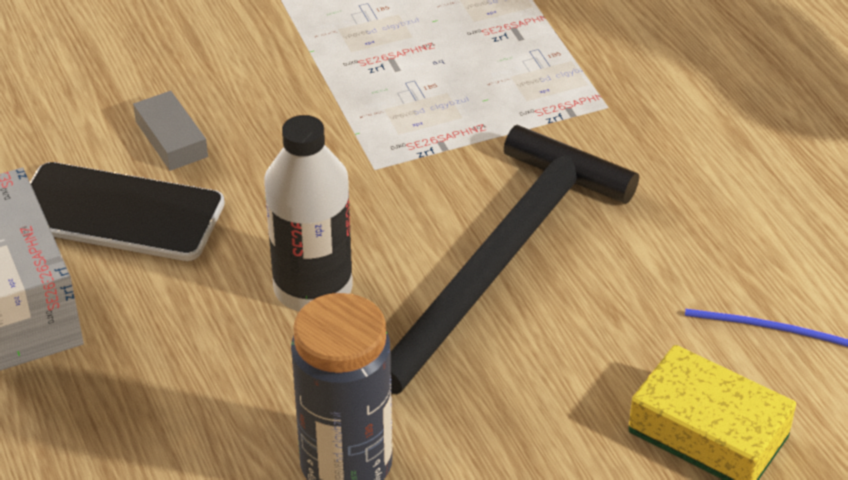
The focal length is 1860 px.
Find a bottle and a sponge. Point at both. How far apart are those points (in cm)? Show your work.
Bottle: pixel (308, 216), depth ≈ 133.1 cm
Sponge: pixel (711, 416), depth ≈ 128.1 cm
Offset across the image ≈ 31.2 cm
Depth offset = 133.1 − 128.1 = 5.0 cm
Total distance = √(offset across the image² + depth offset²) = √(31.2² + 5.0²) = 31.6 cm
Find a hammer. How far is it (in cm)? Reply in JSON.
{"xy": [508, 239], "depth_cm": 142.4}
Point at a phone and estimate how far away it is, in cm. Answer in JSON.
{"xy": [126, 210], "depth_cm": 147.0}
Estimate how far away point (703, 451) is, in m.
1.282
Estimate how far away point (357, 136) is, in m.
1.543
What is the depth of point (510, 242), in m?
1.423
